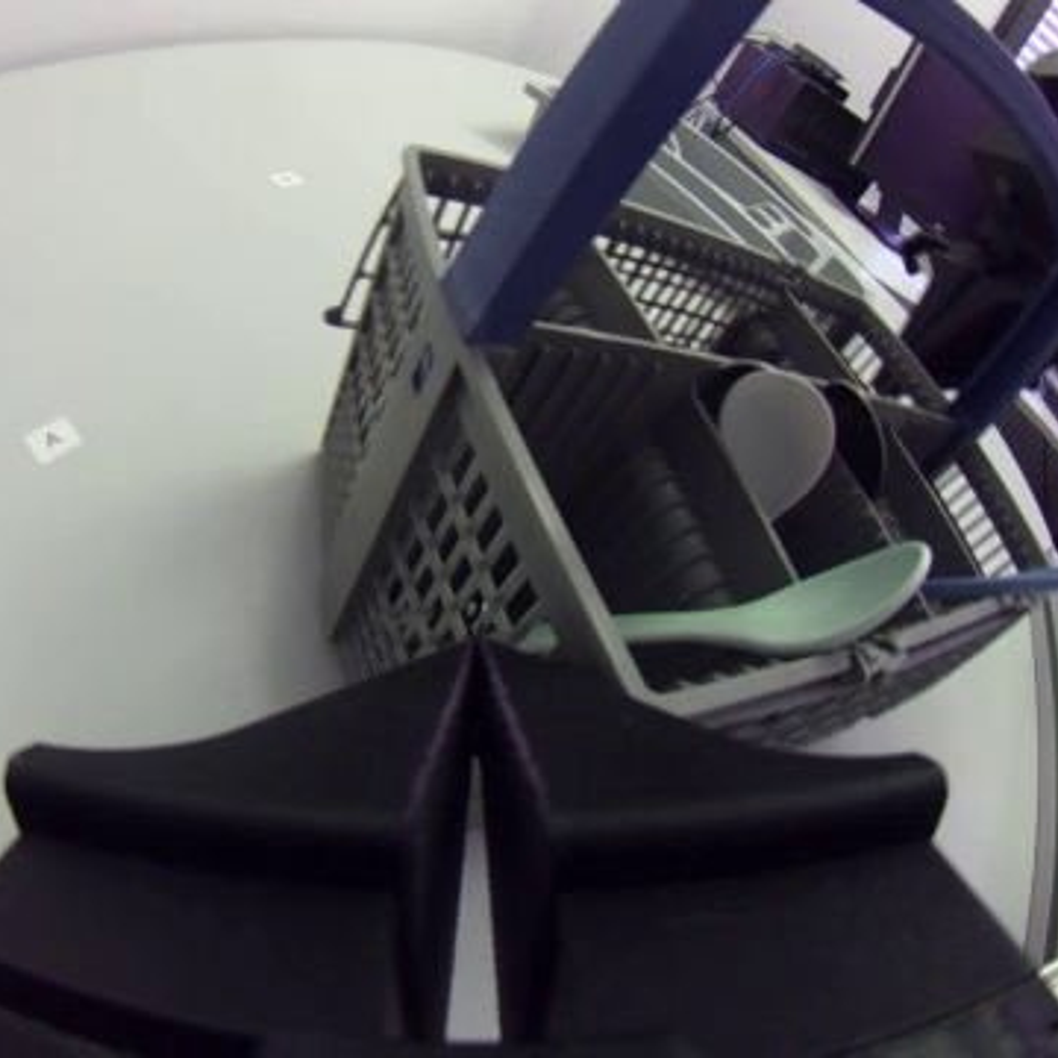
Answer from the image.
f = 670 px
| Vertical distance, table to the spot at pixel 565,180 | 148mm. |
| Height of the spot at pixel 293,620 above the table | 0mm. |
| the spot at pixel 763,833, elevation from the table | 149mm. |
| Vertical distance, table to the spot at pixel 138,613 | 0mm. |
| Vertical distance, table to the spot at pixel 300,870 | 135mm. |
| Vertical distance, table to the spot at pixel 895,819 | 153mm. |
